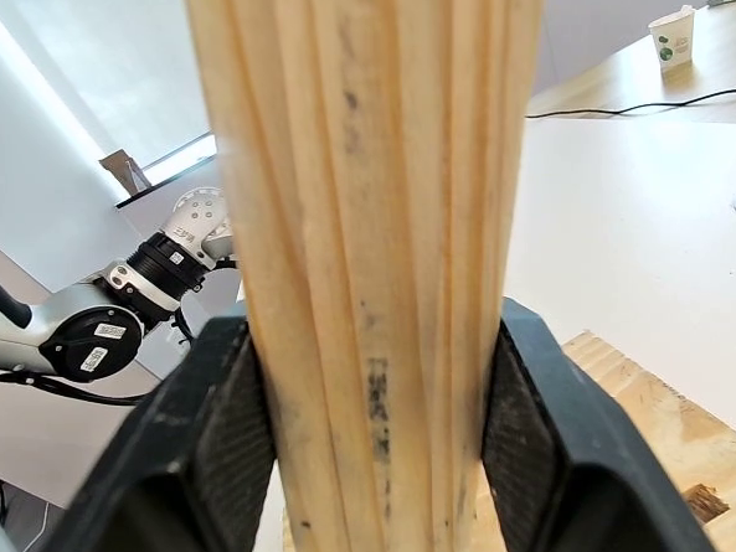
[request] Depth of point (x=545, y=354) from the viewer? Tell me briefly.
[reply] 2.5 inches or so.
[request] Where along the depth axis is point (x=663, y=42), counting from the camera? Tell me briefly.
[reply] Approximately 29.3 inches.
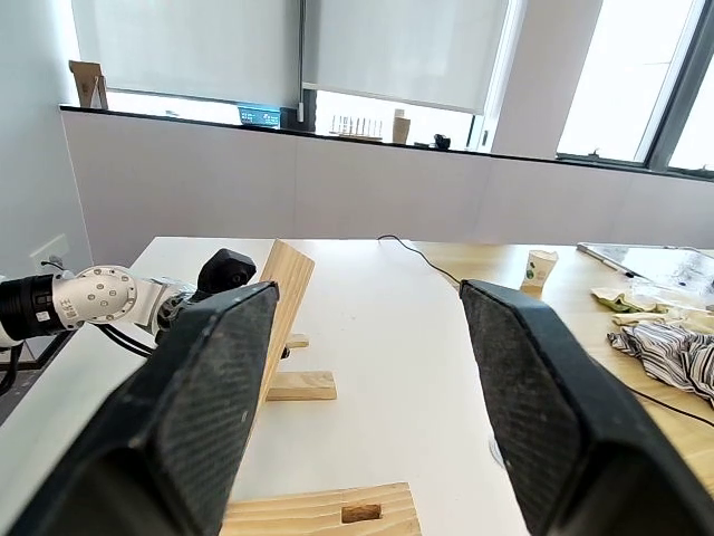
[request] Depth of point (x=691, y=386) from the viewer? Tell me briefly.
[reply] 23.3 inches or so.
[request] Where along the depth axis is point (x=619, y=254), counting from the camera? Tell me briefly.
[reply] Approximately 51.3 inches.
